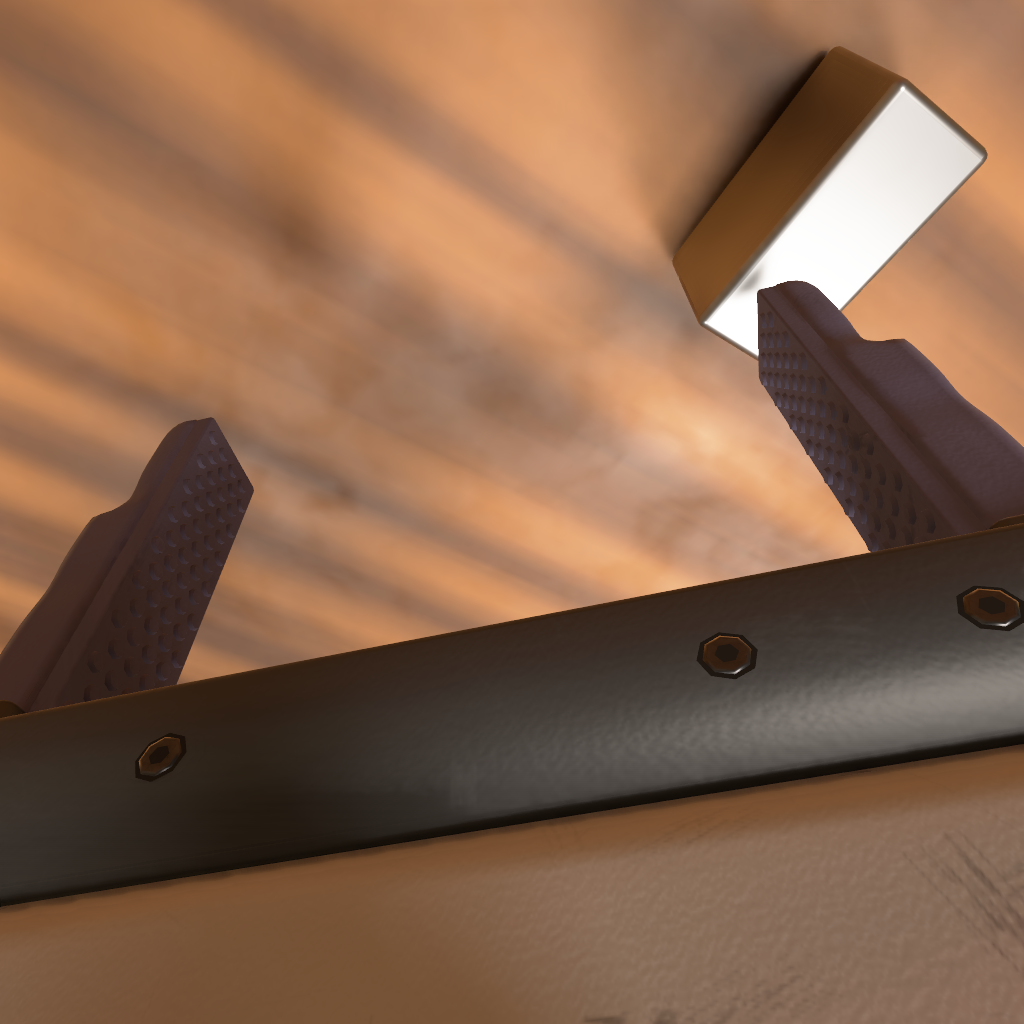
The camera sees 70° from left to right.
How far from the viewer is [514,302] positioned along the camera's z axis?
0.192m

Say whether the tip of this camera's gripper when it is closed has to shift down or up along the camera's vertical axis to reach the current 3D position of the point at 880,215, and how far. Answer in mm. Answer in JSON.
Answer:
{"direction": "up", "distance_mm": 35}

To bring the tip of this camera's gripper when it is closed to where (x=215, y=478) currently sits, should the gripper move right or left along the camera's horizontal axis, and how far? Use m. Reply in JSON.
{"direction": "left", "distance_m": 0.054}

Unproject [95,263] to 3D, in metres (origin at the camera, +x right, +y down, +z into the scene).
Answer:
(-0.104, -0.062, 0.182)

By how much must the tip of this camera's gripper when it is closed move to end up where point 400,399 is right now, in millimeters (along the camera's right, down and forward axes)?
(-27, -8, 58)

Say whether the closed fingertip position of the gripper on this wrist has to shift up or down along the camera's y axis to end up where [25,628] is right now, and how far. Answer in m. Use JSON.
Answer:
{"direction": "down", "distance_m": 0.041}

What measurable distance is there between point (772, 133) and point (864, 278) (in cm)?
4.1

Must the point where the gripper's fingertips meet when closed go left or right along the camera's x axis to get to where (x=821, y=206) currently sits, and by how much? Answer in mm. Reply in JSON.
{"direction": "right", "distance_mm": 66}

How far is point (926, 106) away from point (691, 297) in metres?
0.055

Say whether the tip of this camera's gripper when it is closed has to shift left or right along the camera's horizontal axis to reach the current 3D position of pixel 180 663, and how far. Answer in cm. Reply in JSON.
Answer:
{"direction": "left", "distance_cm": 5.0}

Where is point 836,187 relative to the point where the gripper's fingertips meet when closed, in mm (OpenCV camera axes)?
(68, -39, -10)

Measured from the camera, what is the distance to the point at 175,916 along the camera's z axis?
5.2 centimetres

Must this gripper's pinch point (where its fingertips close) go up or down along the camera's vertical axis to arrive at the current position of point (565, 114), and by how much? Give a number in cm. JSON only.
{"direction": "up", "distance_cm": 6.6}

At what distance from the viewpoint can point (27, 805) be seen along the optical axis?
0.064m

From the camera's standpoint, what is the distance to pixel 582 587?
0.259 meters

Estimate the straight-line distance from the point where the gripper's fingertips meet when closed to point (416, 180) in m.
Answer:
0.061

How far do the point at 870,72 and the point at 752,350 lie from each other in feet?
0.182

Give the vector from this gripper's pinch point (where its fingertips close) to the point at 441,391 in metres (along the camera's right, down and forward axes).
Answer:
(-0.015, -0.011, 0.057)

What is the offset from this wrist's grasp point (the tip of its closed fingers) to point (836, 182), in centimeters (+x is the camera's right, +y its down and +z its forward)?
(6.8, -4.0, -1.0)

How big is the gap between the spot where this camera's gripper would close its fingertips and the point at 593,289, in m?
0.059
